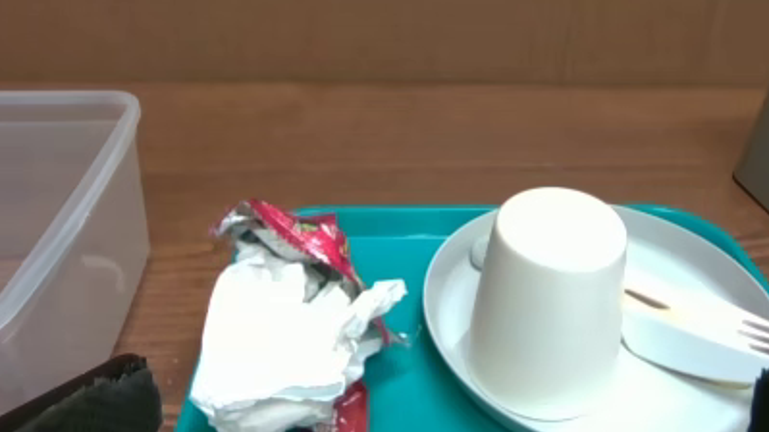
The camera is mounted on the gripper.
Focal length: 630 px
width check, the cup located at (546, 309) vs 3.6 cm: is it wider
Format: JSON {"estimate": true}
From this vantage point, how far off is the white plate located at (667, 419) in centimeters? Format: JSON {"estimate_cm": 28.2}
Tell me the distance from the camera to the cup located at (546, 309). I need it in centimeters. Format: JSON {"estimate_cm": 25.5}
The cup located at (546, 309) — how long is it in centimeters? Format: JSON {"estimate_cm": 10.2}
